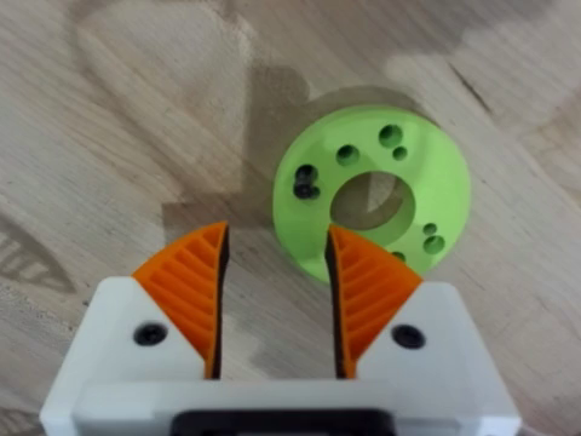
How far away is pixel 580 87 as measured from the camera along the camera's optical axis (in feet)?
0.672

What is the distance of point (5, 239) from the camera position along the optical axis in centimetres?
22.0

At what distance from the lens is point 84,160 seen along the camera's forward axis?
8.03 inches

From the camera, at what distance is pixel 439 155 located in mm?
192

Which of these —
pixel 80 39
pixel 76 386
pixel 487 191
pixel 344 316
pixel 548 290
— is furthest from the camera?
pixel 548 290

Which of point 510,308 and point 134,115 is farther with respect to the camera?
point 510,308

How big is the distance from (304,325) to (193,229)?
86 millimetres

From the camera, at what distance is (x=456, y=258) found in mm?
241

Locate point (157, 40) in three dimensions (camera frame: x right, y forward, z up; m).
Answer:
(-0.056, 0.183, 0.075)

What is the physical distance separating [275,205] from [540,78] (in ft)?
0.428

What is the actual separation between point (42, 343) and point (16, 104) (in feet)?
0.455

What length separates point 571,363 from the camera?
0.919 feet

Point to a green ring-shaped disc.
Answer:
(373, 195)

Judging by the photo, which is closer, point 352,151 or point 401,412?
point 401,412

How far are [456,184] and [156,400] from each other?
0.500 ft

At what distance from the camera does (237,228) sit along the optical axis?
0.737 ft

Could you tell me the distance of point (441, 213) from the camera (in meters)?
0.205

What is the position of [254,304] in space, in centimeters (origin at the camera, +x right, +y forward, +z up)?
(-2.0, 24.6, -4.8)
